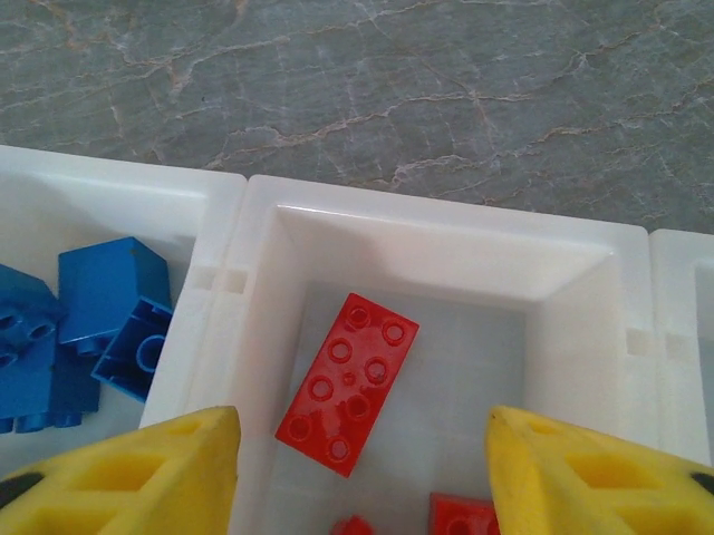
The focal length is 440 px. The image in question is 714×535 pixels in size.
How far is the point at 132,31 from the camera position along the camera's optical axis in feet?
0.862

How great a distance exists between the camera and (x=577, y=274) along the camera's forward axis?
141 millimetres

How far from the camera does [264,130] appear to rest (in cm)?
23.5

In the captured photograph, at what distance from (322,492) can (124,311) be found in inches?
4.17

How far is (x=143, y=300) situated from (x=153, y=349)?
0.060ft

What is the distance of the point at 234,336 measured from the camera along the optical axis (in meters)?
0.119

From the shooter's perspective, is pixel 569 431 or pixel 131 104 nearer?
pixel 569 431

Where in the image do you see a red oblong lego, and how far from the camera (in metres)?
(348, 382), 0.166 metres

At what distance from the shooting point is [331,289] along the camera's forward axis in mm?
197

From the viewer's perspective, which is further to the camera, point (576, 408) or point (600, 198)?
point (600, 198)

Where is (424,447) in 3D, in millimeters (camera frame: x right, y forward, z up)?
(26, 179, -76)

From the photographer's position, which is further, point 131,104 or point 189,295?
point 131,104

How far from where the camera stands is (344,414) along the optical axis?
0.163 metres

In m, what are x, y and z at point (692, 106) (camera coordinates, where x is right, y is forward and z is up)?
(0.179, 0.233, 0.085)

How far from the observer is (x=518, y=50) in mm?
249

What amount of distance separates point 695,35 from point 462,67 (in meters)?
0.137

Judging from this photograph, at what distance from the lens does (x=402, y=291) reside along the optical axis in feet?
0.629

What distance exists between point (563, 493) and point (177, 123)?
0.246 metres
